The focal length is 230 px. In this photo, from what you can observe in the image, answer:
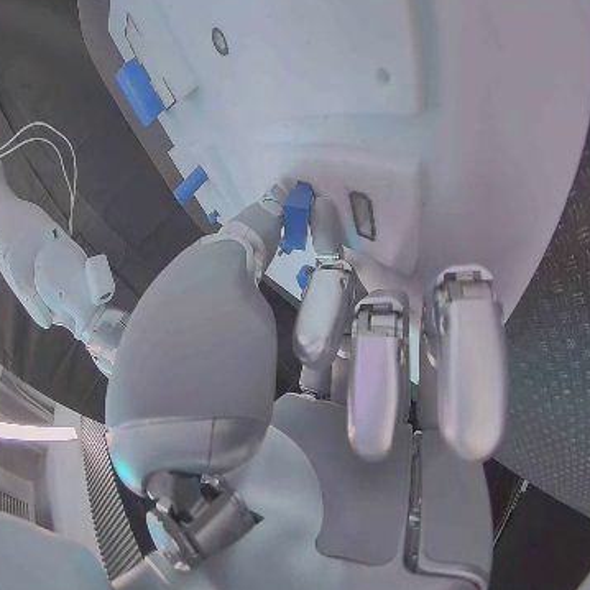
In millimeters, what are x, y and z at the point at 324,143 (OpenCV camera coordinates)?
(14, -57, 95)

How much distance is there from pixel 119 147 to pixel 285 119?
1.058 m

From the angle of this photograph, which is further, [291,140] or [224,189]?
[224,189]

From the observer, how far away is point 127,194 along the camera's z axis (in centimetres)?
80.0

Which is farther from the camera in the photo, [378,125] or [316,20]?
[378,125]

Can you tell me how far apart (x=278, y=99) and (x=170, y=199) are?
42.20 inches

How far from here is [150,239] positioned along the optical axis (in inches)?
37.34

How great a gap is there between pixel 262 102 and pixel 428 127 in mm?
79

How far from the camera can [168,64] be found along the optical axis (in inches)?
4.28

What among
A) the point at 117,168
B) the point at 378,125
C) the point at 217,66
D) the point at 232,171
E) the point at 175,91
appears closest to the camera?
the point at 378,125

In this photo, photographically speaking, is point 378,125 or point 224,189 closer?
point 378,125

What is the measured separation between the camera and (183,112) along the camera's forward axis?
0.180 m

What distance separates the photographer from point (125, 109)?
1.206ft

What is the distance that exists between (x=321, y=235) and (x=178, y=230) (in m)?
1.116

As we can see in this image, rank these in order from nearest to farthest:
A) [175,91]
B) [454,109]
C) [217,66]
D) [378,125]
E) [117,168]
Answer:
[454,109], [378,125], [217,66], [175,91], [117,168]

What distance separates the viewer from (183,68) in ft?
0.383

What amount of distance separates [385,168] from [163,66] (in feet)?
0.528

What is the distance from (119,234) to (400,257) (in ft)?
3.846

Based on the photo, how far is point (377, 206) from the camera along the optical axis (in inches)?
3.54

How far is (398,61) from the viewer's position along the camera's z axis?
0.044 metres

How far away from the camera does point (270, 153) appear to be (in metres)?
0.128

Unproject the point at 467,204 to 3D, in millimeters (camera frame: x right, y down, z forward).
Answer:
(63, -25, 64)

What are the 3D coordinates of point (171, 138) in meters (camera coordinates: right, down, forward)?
(-0.181, -0.178, 0.261)
